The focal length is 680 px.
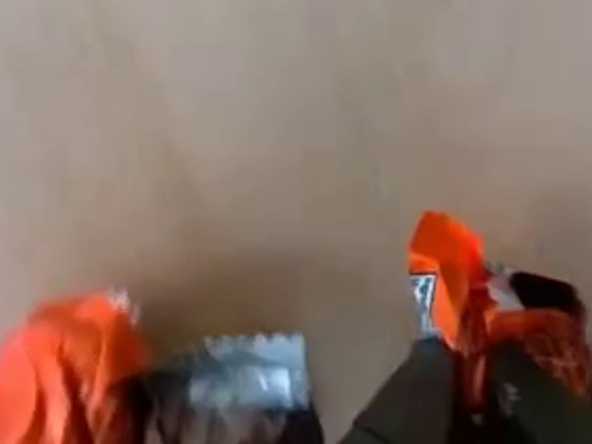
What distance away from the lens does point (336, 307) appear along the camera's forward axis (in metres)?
0.128

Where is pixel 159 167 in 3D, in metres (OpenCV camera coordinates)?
(-0.023, -0.009, 0.124)

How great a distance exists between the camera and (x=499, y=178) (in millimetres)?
121

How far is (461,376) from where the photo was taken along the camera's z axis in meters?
0.093

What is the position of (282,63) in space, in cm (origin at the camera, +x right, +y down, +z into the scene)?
(-0.2, -2.7, 11.8)

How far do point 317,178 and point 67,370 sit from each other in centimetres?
5.1

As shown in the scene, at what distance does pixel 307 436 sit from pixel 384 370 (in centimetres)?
2.1

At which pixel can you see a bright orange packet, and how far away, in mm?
[451,274], 98 mm

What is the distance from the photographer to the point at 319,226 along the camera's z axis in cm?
12.5

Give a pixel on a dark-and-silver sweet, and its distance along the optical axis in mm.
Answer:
(232,413), 118 mm

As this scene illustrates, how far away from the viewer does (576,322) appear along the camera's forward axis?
0.330ft

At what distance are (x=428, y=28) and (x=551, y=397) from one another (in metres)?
0.067

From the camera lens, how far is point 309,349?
13.0 centimetres

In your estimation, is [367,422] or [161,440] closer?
[367,422]

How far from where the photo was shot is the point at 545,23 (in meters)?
0.114

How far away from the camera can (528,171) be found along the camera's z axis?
12.0cm

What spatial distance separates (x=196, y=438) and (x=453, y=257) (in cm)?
5.4

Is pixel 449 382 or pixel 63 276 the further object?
pixel 63 276

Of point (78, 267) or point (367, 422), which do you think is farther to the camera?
point (78, 267)
